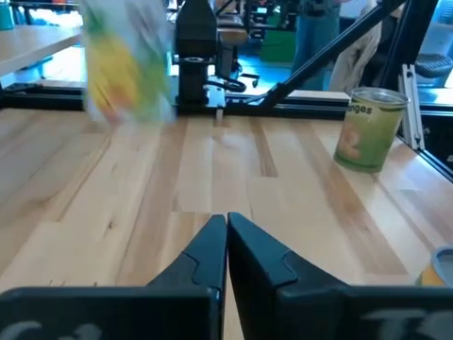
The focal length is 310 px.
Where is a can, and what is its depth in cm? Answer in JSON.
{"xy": [378, 104], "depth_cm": 36.8}
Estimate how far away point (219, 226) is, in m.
0.09
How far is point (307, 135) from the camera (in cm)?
51.1
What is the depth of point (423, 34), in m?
0.49
